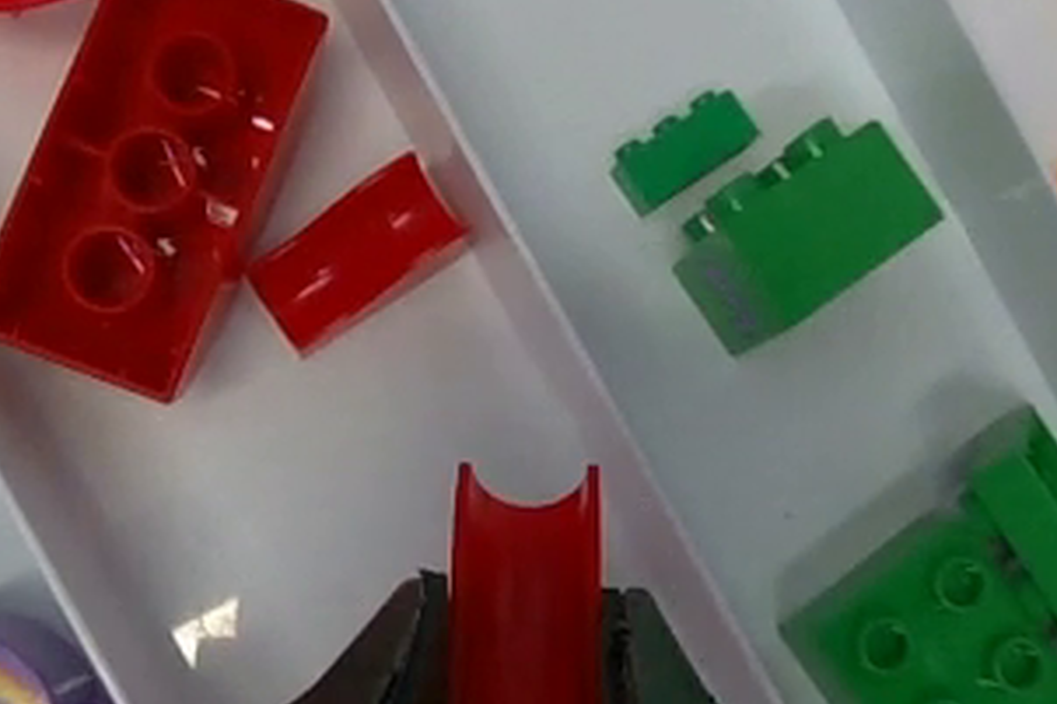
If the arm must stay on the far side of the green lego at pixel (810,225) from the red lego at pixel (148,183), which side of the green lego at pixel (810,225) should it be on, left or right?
right
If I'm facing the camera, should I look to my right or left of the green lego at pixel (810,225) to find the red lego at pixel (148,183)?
right
